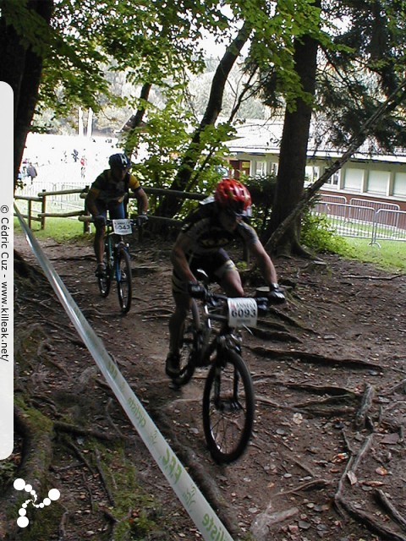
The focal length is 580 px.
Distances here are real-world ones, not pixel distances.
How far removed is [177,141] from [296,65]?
324 centimetres

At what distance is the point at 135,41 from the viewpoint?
443 inches

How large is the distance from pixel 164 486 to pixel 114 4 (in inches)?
309

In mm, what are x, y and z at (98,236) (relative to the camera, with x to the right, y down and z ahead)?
(-1444, -474, 8031)

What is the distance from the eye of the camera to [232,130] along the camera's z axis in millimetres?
12227

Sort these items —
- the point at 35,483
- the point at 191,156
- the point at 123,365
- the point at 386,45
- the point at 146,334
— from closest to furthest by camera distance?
the point at 35,483, the point at 123,365, the point at 146,334, the point at 386,45, the point at 191,156

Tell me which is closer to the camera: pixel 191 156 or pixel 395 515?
pixel 395 515

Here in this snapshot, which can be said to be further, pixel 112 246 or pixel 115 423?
pixel 112 246

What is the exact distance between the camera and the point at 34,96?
25.4 feet

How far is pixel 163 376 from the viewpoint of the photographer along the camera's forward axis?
18.7 ft

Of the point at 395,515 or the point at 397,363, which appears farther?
the point at 397,363

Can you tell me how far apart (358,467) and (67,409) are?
2.25m

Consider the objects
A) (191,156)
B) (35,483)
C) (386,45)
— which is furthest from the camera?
(191,156)

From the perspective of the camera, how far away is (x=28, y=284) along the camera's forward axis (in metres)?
7.83

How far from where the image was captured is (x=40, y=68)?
7789 millimetres

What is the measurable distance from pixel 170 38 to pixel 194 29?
1.26 meters

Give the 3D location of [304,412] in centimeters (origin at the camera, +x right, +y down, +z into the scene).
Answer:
(91, 128, 520)

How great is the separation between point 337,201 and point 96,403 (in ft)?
88.2

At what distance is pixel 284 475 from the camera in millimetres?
4207

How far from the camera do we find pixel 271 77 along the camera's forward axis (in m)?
11.4

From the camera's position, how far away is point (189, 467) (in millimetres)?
4086

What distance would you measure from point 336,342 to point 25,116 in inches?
196

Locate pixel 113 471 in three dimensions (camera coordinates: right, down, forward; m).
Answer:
(-0.59, 1.33, 3.85)
